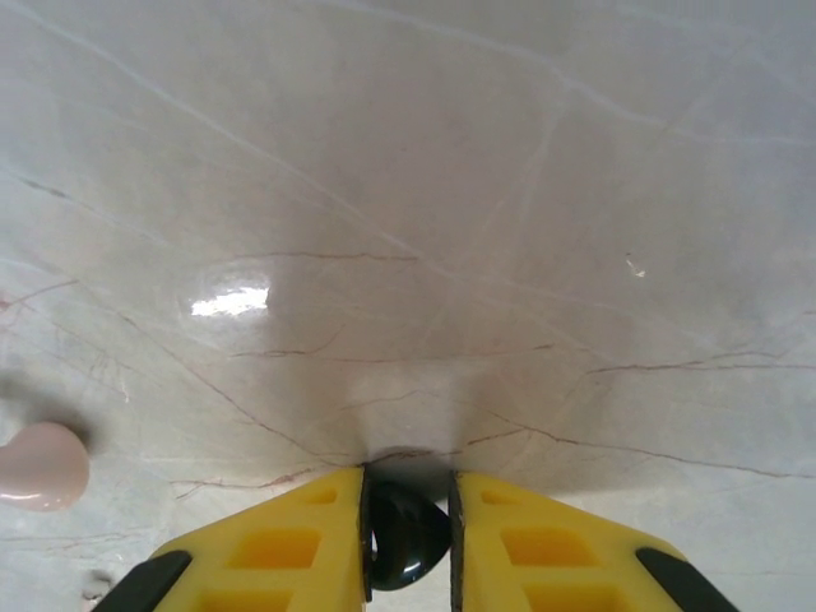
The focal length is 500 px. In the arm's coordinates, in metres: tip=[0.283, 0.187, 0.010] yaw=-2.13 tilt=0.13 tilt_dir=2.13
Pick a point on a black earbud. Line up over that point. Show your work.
Black earbud: at (406, 542)
Where the gripper would land: (410, 496)
Error right in the picture ≈ 0.000 m
Error up in the picture ≈ -0.001 m
Picture right, in the arm's axes = (cos(yaw), sin(yaw)) = (cos(-2.13), sin(-2.13)) = (-0.531, -0.848)
Picture up, in the arm's axes = (-sin(yaw), cos(yaw)) = (0.848, -0.531)
Move = error right × picture right + error up × picture up = 0.000 × (-0.531, -0.848) + (-0.001) × (0.848, -0.531) = (-0.001, 0.001) m
Target = tip + move = (0.283, 0.187) + (-0.001, 0.001) = (0.282, 0.188) m
Length of the move = √((-0.001)² + 0.001²) = 0.001 m
Lined up to begin with (within 0.02 m)? 0.001 < 0.02, so yes
